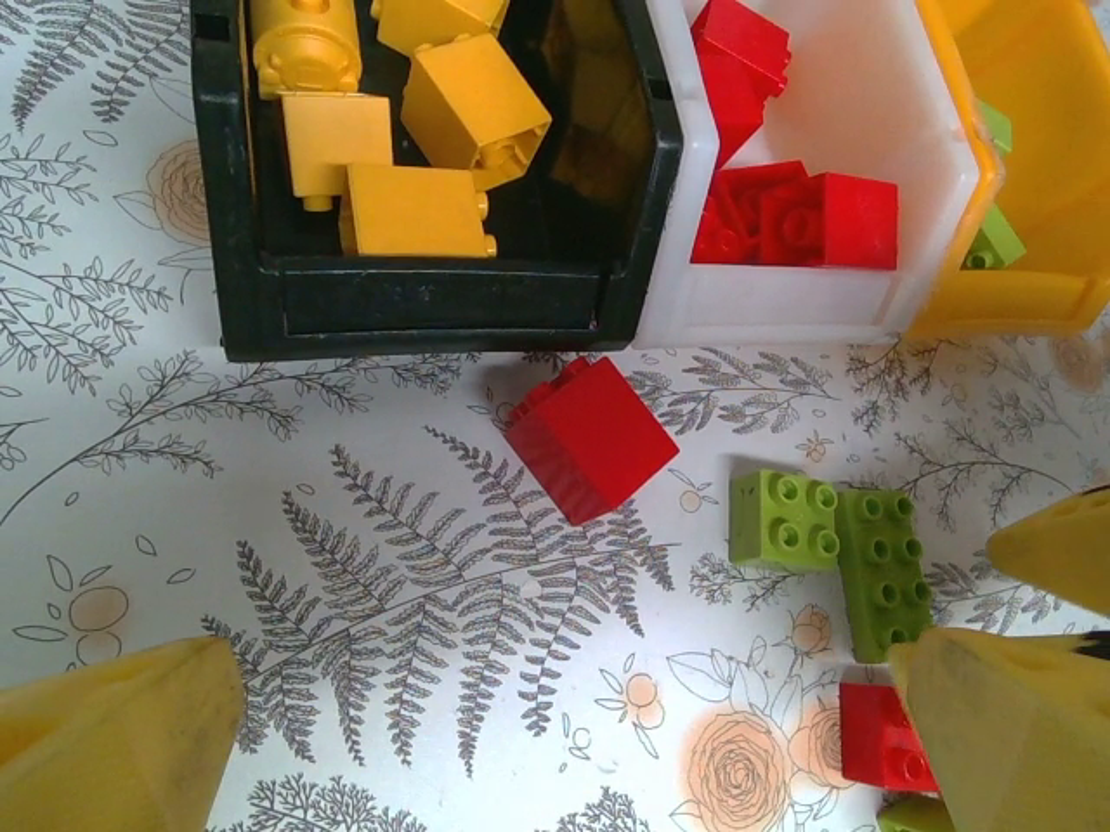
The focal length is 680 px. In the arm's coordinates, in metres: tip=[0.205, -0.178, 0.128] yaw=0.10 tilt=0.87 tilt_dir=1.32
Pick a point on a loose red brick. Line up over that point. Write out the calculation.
Loose red brick: at (590, 437)
Where the gripper would land: (419, 665)
Error right in the image ≈ 0.041 m
Error up in the image ≈ 0.063 m
Image right, in the arm's axes = (cos(yaw), sin(yaw)) = (cos(0.10), sin(0.10)) = (0.995, 0.100)
Image up, in the arm's axes = (-sin(yaw), cos(yaw)) = (-0.100, 0.995)
Move = error right × image right + error up × image up = 0.041 × (0.995, 0.100) + 0.063 × (-0.100, 0.995) = (0.034, 0.067) m
New position = tip + move = (0.205, -0.178) + (0.034, 0.067) = (0.239, -0.111) m
Distance to move = √(0.034² + 0.067²) = 0.075 m
Lined up to begin with (within 0.02 m)? 0.075 ≥ 0.02, so no
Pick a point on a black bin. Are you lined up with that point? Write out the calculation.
Black bin: at (417, 312)
Where the gripper would land: (419, 665)
Error right in the image ≈ -0.014 m
Error up in the image ≈ 0.092 m
Image right, in the arm's axes = (cos(yaw), sin(yaw)) = (cos(0.10), sin(0.10)) = (0.995, 0.100)
Image up, in the arm's axes = (-sin(yaw), cos(yaw)) = (-0.100, 0.995)
Move = error right × image right + error up × image up = -0.014 × (0.995, 0.100) + 0.092 × (-0.100, 0.995) = (-0.023, 0.090) m
New position = tip + move = (0.205, -0.178) + (-0.023, 0.090) = (0.182, -0.088) m
Distance to move = √((-0.023)² + 0.090²) = 0.093 m
Lined up (within 0.02 m)? 0.093 ≥ 0.02, so no
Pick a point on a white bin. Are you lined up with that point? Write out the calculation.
White bin: at (694, 312)
Where the gripper would land: (419, 665)
Error right in the image ≈ 0.074 m
Error up in the image ≈ 0.106 m
Image right, in the arm's axes = (cos(yaw), sin(yaw)) = (cos(0.10), sin(0.10)) = (0.995, 0.100)
Image up, in the arm's axes = (-sin(yaw), cos(yaw)) = (-0.100, 0.995)
Move = error right × image right + error up × image up = 0.074 × (0.995, 0.100) + 0.106 × (-0.100, 0.995) = (0.063, 0.113) m
New position = tip + move = (0.205, -0.178) + (0.063, 0.113) = (0.268, -0.065) m
Distance to move = √(0.063² + 0.113²) = 0.129 m
Lined up (within 0.02 m)? 0.129 ≥ 0.02, so no
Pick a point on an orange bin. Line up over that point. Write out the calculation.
Orange bin: at (1006, 295)
Where the gripper would land: (419, 665)
Error right in the image ≈ 0.223 m
Error up in the image ≈ 0.141 m
Image right, in the arm's axes = (cos(yaw), sin(yaw)) = (cos(0.10), sin(0.10)) = (0.995, 0.100)
Image up, in the arm's axes = (-sin(yaw), cos(yaw)) = (-0.100, 0.995)
Move = error right × image right + error up × image up = 0.223 × (0.995, 0.100) + 0.141 × (-0.100, 0.995) = (0.208, 0.163) m
New position = tip + move = (0.205, -0.178) + (0.208, 0.163) = (0.413, -0.015) m
Distance to move = √(0.208² + 0.163²) = 0.264 m
Lined up to begin with (within 0.02 m)? 0.264 ≥ 0.02, so no
